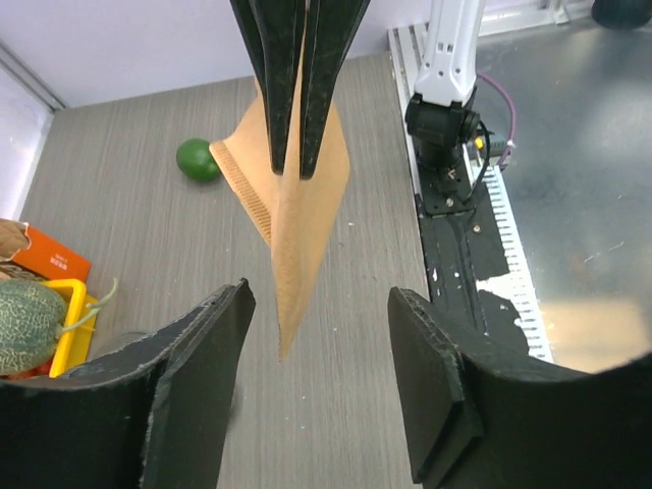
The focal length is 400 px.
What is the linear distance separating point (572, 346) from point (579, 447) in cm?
51.3

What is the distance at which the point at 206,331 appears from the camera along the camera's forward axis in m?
0.099

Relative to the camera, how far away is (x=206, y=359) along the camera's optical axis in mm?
99

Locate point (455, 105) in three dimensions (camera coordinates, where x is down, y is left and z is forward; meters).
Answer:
(-0.165, -0.151, 0.464)

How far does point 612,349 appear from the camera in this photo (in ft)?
1.529

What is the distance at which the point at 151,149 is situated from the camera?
2.419 feet

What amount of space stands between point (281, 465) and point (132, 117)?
2.253ft

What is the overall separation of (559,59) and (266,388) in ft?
2.286

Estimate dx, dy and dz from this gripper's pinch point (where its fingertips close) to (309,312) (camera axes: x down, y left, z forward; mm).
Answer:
(72, 21, 402)

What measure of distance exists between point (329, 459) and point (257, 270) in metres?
0.271

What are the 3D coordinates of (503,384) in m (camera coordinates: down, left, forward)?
(0.020, -0.026, 0.058)

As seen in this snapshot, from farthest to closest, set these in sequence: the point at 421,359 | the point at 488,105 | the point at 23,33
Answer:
the point at 23,33 → the point at 488,105 → the point at 421,359

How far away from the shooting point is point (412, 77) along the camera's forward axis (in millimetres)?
700

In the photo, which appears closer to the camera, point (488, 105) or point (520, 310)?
point (520, 310)

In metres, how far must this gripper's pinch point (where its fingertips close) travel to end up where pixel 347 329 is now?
0.395

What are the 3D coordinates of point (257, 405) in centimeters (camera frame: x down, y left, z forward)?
(20.4, 8.9, 51.1)

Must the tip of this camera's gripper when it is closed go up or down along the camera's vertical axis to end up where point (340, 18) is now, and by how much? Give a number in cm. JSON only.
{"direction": "up", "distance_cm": 7.7}

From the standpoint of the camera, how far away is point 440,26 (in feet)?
1.351

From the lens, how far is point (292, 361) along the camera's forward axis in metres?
0.527

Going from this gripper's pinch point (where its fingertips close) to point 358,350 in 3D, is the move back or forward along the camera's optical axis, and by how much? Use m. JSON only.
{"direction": "forward", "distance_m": 0.369}

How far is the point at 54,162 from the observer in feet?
2.533

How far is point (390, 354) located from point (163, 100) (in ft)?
2.144

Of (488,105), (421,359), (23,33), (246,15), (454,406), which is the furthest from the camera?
(23,33)

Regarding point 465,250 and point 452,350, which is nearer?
point 452,350

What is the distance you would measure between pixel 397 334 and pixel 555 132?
2.000 feet

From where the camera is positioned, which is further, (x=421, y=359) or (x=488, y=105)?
(x=488, y=105)

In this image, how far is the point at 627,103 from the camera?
602 mm
